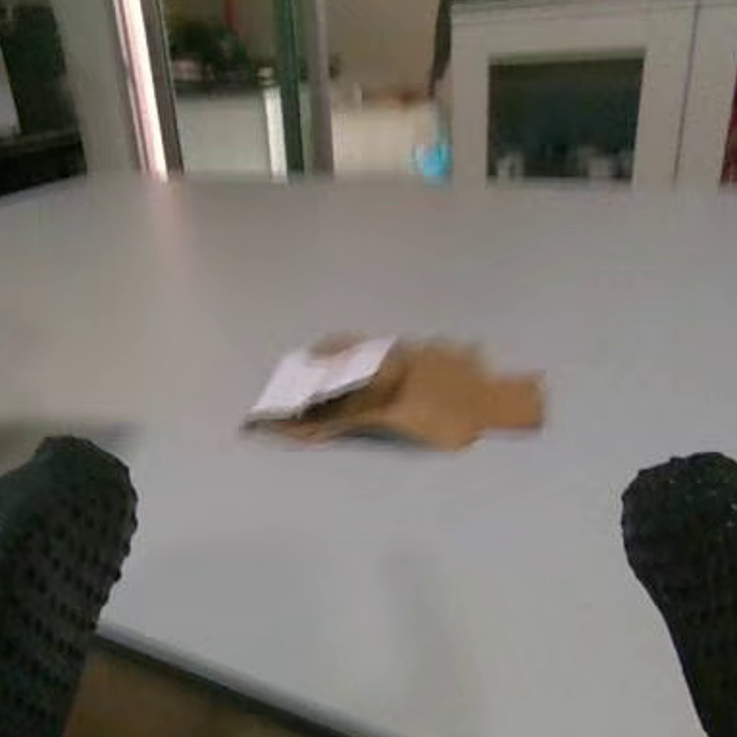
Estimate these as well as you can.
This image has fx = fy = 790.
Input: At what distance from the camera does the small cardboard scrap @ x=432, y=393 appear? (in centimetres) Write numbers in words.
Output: thirty-five centimetres
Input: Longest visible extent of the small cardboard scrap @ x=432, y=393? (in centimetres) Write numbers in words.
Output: thirteen centimetres
